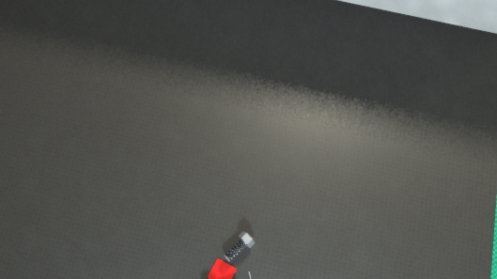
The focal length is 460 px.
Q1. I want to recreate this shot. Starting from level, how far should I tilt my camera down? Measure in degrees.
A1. Around 68 degrees.

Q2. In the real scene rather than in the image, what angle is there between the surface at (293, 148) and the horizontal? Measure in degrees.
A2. Around 0 degrees.

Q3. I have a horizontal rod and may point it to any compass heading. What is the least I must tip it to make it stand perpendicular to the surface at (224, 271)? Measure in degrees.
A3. Around 90 degrees.

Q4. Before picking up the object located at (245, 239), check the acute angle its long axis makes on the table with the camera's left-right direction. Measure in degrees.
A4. Around 45 degrees.

